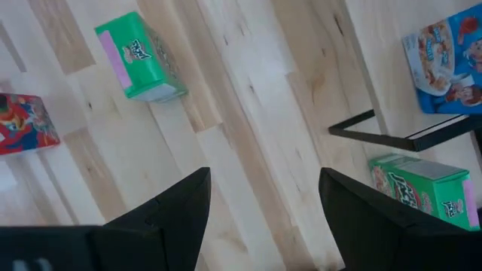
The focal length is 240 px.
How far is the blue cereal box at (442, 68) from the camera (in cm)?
18.6
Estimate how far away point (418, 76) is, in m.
0.211
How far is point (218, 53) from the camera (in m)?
0.349
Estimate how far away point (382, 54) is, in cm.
21.4
